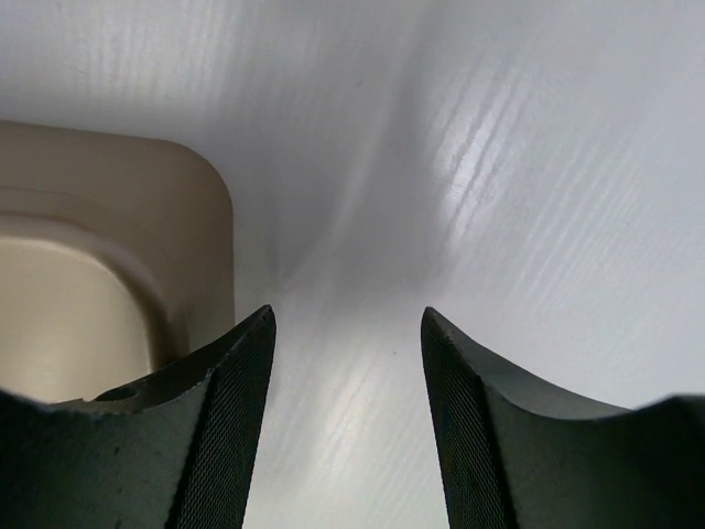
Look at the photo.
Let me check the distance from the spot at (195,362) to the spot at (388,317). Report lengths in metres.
0.09 metres.
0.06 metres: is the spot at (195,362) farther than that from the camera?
Yes.
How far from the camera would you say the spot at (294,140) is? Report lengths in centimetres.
13 centimetres.
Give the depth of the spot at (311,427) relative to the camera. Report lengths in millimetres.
194 millimetres.
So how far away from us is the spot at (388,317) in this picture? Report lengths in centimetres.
17 centimetres.
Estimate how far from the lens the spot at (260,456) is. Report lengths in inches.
8 inches.
